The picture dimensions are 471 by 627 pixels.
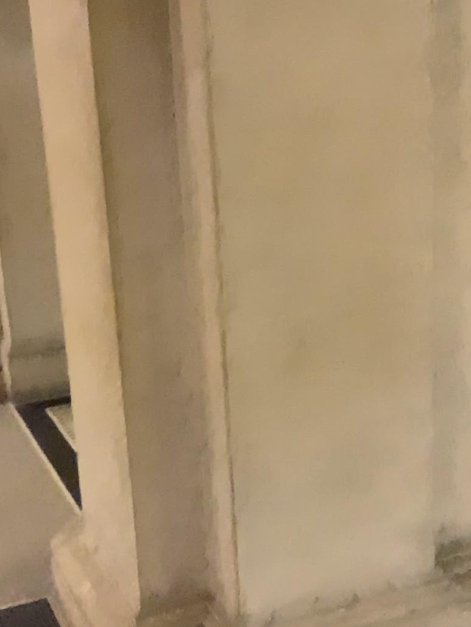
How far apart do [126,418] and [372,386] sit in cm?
56

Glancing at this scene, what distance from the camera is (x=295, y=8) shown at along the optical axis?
1956mm

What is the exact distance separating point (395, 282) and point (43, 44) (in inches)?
36.7

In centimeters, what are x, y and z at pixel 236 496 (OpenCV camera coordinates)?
(0, 41, 221)

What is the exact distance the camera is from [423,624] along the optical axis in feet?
7.77

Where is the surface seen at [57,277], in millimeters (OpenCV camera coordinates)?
(-442, -90, 2420)

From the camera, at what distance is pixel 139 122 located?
2.08 m

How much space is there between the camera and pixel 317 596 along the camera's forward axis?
7.55 ft

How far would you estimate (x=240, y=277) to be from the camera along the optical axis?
6.77 ft

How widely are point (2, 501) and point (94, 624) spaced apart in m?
1.09

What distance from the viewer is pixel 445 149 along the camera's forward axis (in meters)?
2.21

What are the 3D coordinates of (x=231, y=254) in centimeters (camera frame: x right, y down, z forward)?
(-1, -12, 206)

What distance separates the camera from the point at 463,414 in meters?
2.48

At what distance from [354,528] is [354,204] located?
2.51ft

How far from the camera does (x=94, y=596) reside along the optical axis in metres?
2.61

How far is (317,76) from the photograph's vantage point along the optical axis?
2.01 metres

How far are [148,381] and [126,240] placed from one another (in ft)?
1.06
